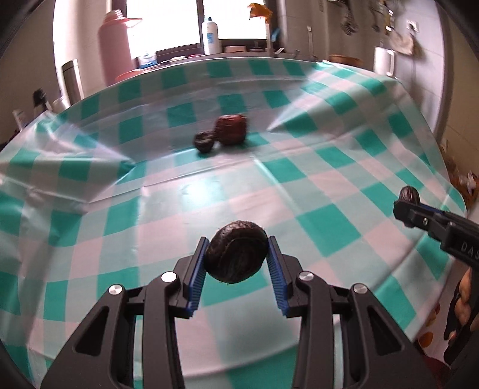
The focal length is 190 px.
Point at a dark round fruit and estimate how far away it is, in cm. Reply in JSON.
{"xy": [236, 252], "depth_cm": 10.2}
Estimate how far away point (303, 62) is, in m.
0.45
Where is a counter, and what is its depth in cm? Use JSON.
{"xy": [329, 215], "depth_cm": 18.8}
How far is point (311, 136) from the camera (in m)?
0.33
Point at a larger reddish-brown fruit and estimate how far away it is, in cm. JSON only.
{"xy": [231, 129], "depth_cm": 30.4}
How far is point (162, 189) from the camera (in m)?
0.24
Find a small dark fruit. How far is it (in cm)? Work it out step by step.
Pixel: (204, 141)
Endpoints: (193, 144), (215, 141)
Size in pixels = √((215 - 193)² + (144 - 141)²) = 22 px
Real size ≈ 3.9 cm
Distance from the camera = focal length · real size / size in pixels = 190 · 3.9 / 22 = 33.7 cm
